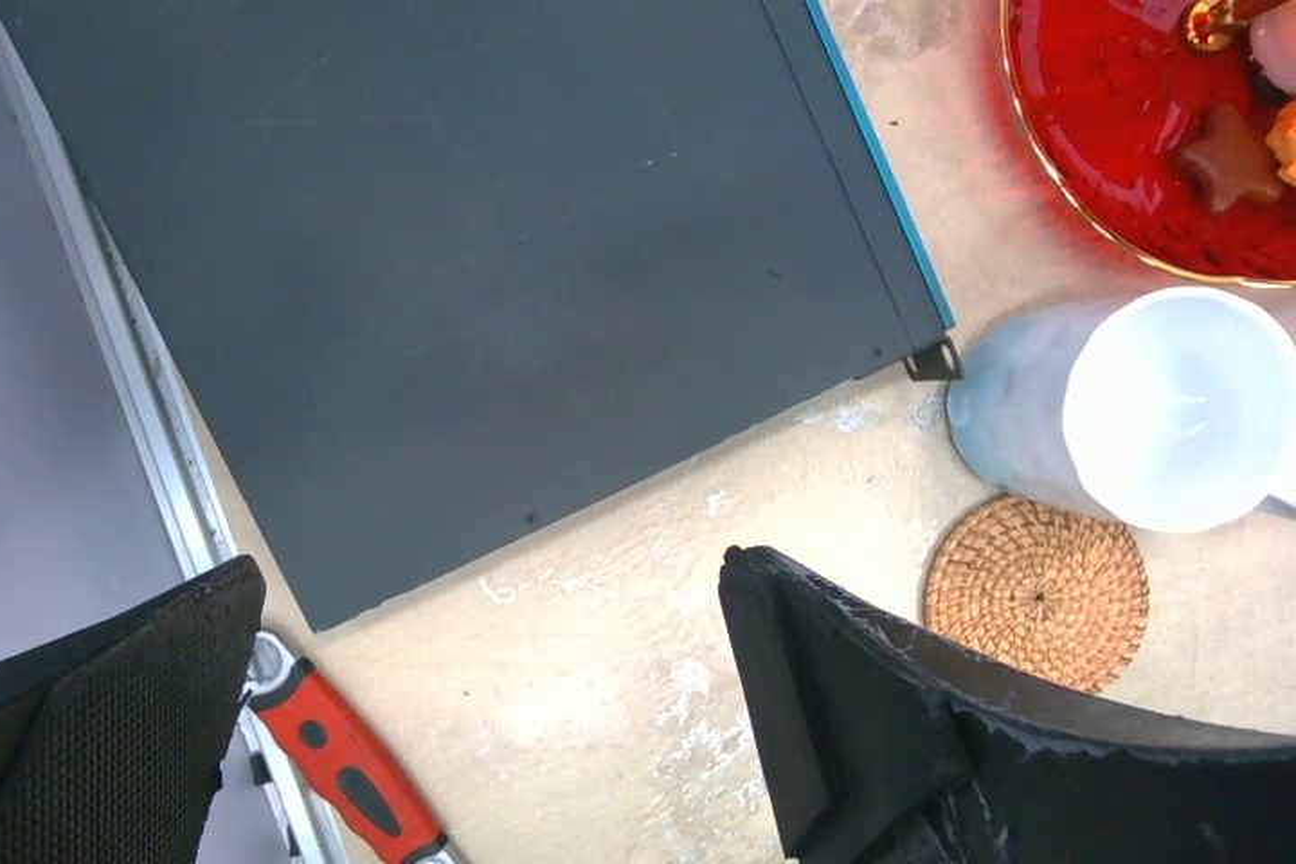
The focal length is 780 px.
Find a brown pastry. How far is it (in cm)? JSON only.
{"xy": [1230, 162], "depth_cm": 33.4}
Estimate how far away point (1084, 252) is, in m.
0.352
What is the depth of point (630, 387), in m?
0.307
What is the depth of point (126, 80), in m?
0.293
